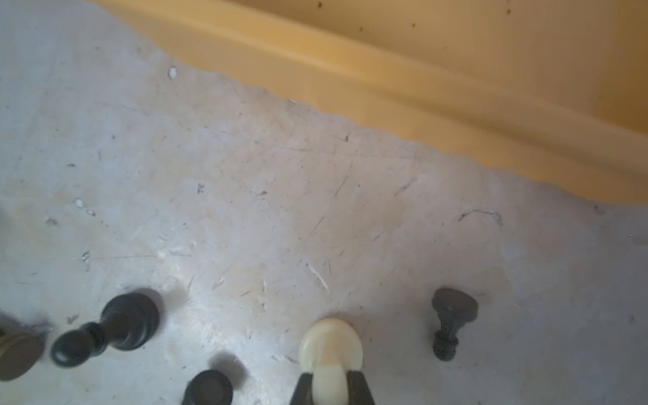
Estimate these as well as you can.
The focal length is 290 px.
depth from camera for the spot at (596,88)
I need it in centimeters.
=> 10.3 centimeters
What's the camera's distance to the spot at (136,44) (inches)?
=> 4.8 inches
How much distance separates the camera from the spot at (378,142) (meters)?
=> 0.112 meters
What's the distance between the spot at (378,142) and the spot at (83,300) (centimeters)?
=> 13.6 centimeters
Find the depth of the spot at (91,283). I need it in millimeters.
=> 123 millimeters
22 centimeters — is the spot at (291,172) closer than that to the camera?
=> yes
